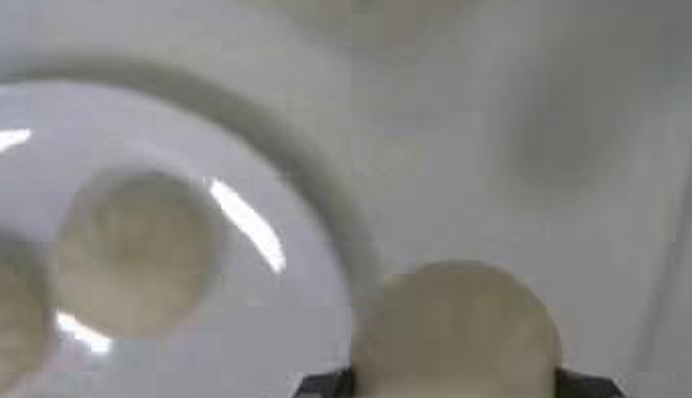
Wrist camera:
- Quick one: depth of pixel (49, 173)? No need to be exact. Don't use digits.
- Forty-one centimetres
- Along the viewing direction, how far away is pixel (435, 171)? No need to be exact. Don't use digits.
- Forty-eight centimetres
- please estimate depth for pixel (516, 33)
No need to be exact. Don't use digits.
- Forty-nine centimetres
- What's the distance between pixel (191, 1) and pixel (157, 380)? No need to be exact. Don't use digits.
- Twenty-four centimetres
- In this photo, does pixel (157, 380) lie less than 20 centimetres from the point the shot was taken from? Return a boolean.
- False
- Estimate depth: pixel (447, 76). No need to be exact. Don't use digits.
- Forty-eight centimetres
